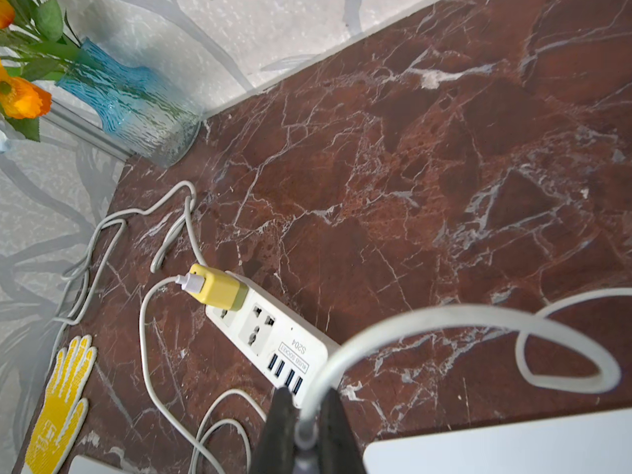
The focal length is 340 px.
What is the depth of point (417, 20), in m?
0.375
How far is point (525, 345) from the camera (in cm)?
21.1
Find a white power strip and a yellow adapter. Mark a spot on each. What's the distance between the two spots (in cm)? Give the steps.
White power strip: at (283, 345), depth ≈ 28.1 cm
Yellow adapter: at (210, 285), depth ≈ 29.8 cm
Gap across the image ≈ 7.9 cm
Depth gap = 29.8 − 28.1 = 1.7 cm
Distance = √(gap across the image² + depth gap²) = √(7.9² + 1.7²) = 8.1 cm
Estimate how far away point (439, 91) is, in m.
0.321
